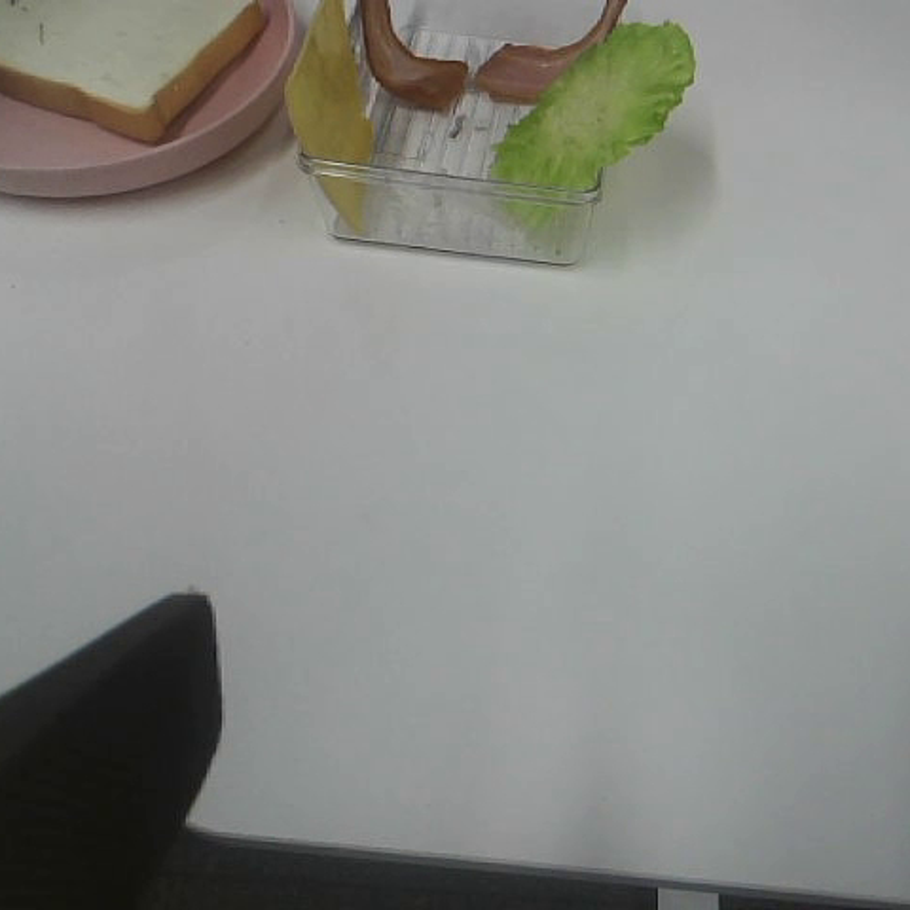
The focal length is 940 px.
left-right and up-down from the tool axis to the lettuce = 21mm to the right, 55mm up
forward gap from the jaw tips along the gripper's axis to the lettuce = 349mm
